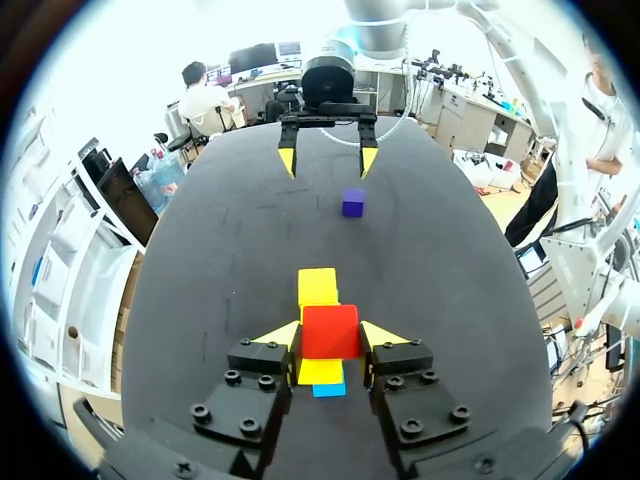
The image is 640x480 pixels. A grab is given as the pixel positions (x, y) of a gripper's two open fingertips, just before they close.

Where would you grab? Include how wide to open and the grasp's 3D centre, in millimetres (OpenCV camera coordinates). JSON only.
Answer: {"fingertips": [[334, 206], [371, 207]], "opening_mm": 58, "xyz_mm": [36, -60, 327]}

